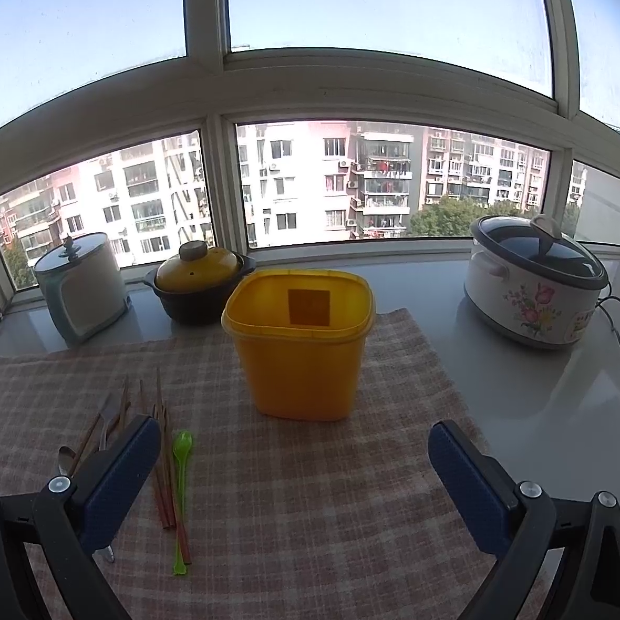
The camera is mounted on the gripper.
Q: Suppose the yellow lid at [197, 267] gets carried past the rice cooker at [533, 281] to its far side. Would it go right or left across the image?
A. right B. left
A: A. right
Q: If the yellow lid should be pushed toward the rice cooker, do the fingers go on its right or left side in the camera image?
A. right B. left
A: B. left
